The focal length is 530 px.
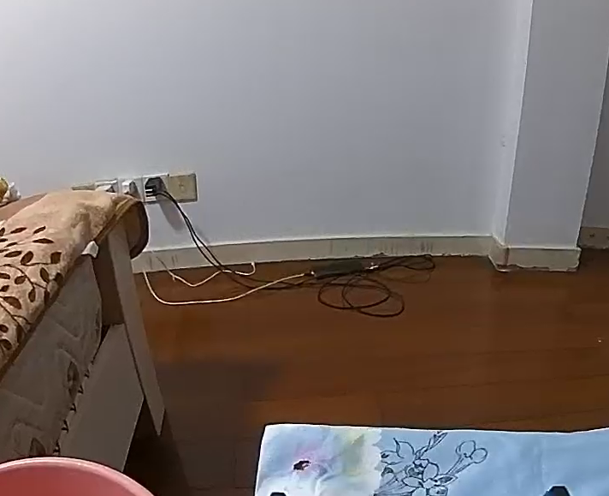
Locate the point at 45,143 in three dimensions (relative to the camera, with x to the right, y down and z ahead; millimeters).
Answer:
(-871, -384, 1593)

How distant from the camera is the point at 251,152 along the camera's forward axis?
163.6cm

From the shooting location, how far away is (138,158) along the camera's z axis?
5.353ft

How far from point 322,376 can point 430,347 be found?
0.969ft

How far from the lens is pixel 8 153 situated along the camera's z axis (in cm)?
159.5

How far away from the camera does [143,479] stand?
93.0 cm

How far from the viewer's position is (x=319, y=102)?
1.576m

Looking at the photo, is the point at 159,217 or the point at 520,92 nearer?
the point at 520,92

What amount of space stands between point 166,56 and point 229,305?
0.788 metres

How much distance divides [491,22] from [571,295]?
2.986 feet

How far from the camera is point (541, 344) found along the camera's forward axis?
4.165 feet

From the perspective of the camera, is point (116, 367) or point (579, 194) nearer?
point (116, 367)

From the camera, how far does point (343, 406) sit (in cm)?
109.6

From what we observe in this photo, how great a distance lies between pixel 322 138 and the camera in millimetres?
1620

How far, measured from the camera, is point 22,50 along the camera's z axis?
4.808 feet

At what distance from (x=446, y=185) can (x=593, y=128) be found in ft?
1.698

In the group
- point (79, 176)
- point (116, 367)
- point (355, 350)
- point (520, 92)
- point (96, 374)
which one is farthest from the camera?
point (79, 176)

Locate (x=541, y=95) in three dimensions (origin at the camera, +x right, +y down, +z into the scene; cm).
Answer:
(67.9, -49.1, 143.3)

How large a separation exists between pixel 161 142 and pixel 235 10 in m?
0.460

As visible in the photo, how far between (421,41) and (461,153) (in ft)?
1.283

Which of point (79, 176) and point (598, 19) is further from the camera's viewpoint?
point (79, 176)

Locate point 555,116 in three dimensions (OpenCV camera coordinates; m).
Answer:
(0.735, -0.436, 1.453)

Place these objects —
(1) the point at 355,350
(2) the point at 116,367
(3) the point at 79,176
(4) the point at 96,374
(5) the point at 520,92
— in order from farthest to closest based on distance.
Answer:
(3) the point at 79,176 > (5) the point at 520,92 > (1) the point at 355,350 > (2) the point at 116,367 > (4) the point at 96,374
